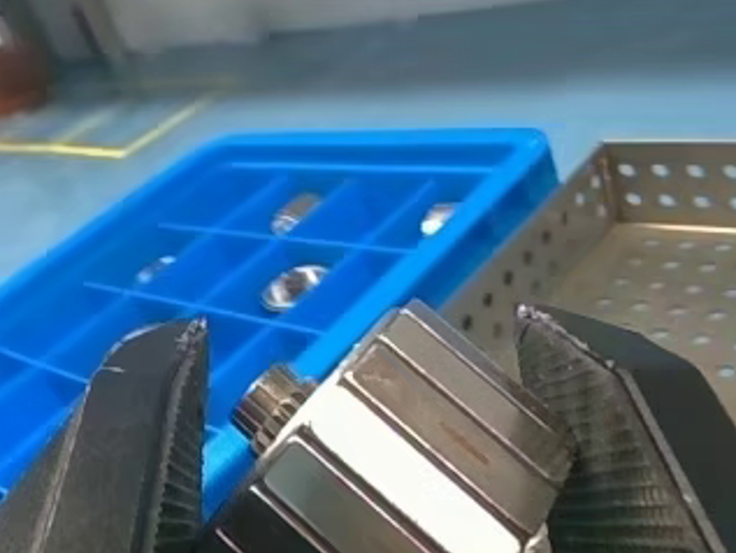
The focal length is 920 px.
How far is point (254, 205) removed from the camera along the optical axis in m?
0.495

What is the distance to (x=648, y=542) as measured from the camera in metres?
0.071

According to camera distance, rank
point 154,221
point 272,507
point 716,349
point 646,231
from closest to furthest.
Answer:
1. point 272,507
2. point 716,349
3. point 646,231
4. point 154,221

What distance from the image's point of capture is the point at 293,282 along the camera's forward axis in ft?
1.412

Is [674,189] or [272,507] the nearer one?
[272,507]

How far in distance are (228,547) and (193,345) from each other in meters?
0.019

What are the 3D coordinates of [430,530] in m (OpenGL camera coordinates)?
(0.005, -0.021, -0.079)

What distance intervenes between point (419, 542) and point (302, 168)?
0.417 metres

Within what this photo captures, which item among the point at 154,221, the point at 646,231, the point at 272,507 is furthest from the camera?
the point at 154,221

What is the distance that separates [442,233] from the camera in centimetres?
35.8

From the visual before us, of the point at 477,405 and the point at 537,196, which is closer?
the point at 477,405

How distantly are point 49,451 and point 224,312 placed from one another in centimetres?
33.4

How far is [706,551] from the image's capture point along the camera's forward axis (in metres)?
0.064

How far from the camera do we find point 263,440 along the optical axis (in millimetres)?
92

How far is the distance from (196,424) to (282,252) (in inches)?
14.18

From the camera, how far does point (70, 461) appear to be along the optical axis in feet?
0.224

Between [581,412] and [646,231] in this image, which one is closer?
[581,412]

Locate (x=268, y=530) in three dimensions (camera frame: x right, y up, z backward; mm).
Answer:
(-9, -22, -79)

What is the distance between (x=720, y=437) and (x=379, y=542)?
2.8 centimetres

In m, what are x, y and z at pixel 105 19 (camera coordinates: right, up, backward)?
(-0.307, 0.301, -1.034)

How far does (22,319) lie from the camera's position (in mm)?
492

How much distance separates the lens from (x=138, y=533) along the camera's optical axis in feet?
0.204
